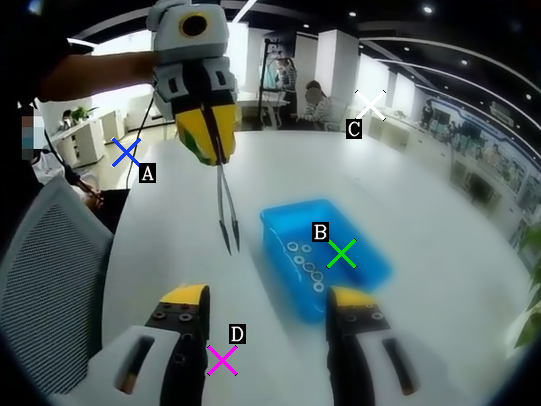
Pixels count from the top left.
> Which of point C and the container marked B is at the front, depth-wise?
container marked B
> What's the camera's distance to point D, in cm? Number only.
14.6
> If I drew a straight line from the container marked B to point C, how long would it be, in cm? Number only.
556.3
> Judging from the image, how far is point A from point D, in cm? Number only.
342.0
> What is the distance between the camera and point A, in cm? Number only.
244.1
